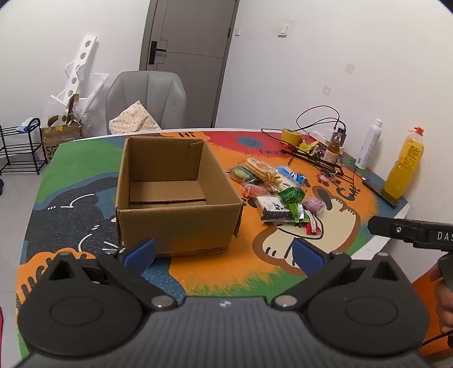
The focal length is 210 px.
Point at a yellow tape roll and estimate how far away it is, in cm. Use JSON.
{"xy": [293, 137], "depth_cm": 77.5}
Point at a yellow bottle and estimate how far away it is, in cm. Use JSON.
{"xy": [398, 179], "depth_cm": 60.8}
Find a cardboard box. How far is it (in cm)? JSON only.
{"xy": [177, 197], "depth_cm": 40.4}
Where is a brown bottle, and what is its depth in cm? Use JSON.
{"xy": [331, 156], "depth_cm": 70.6}
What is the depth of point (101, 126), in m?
1.75
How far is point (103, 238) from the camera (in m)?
0.29
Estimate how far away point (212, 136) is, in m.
0.73
